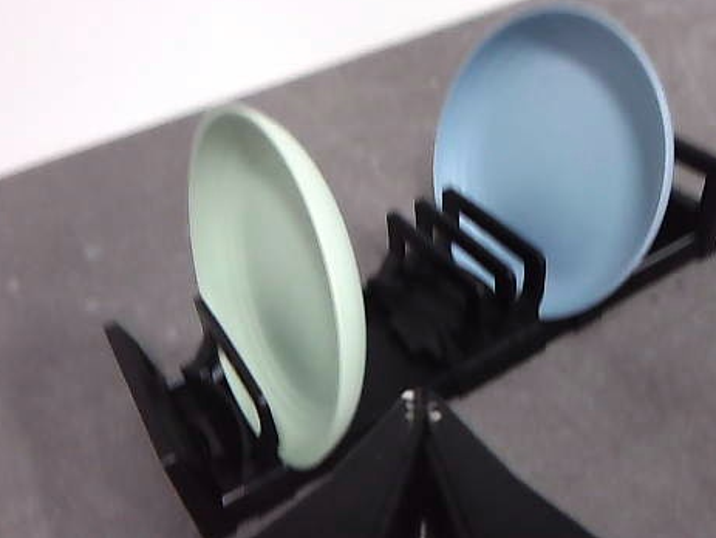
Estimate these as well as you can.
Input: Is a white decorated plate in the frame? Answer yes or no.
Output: no
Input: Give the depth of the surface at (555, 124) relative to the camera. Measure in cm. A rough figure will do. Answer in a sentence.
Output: The depth is 47 centimetres.
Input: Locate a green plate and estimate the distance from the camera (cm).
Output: (279, 283), 43 centimetres
